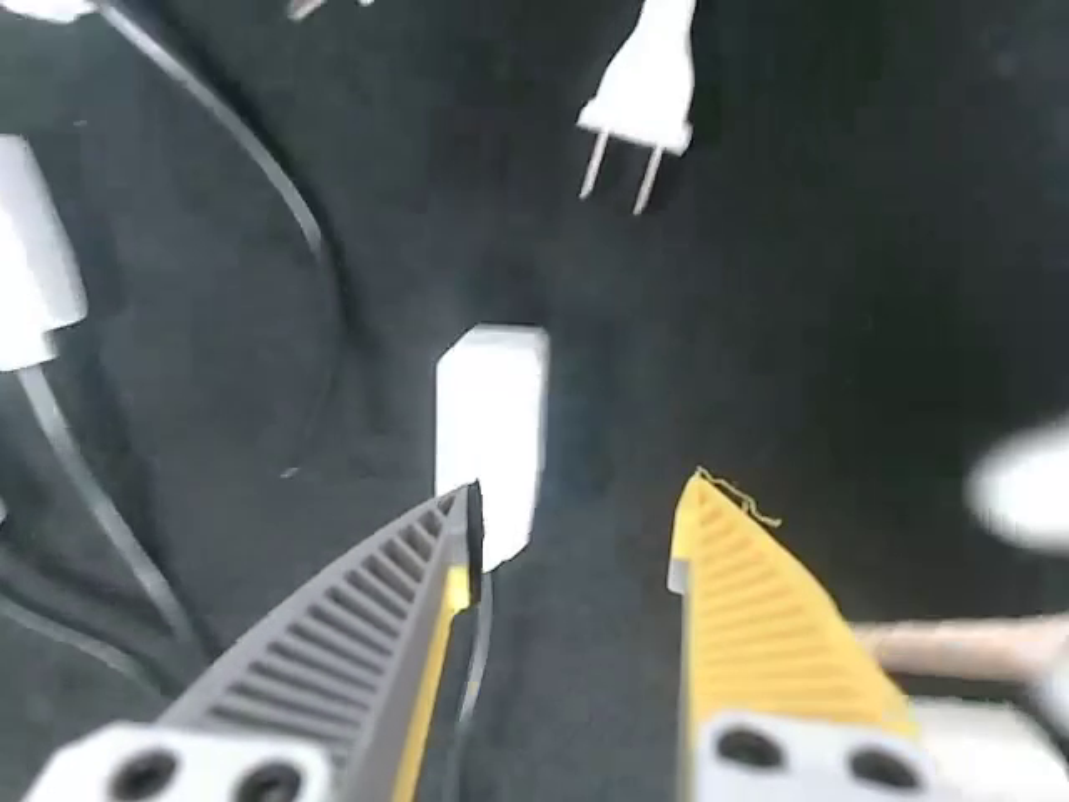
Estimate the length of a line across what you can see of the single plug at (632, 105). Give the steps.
True size ≈ 2.4 cm
Edge pixels: (587, 104), (689, 108)
Size in the image = √((689 − 587)² + (108 − 104)²) = 102 px
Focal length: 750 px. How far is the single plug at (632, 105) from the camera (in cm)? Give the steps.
Distance = focal length × true size ÷ size in the image = 750 × 2.4 ÷ 102 = 17.6 cm
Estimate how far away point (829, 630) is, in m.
0.10
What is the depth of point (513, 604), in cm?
22.0
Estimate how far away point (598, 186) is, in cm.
18.8
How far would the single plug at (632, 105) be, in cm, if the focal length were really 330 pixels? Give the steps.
Distance = focal length × true size ÷ size in the image = 330 × 2.4 ÷ 102 = 7.8 cm
